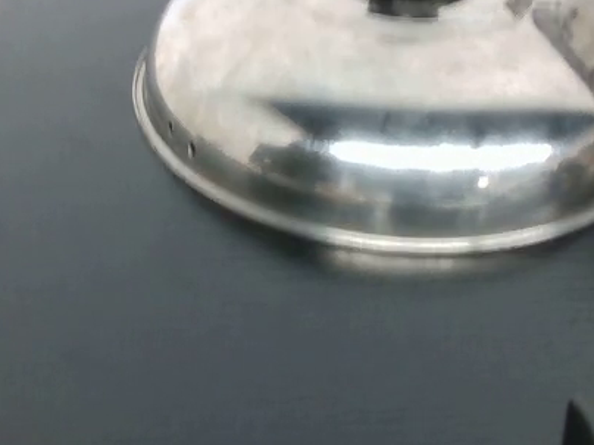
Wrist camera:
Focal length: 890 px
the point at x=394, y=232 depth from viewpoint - 0.29 m
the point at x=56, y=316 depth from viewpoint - 0.26 m
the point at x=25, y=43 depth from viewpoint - 0.40 m
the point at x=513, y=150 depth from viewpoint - 0.30 m
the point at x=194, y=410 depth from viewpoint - 0.23 m
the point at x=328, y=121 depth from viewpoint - 0.30 m
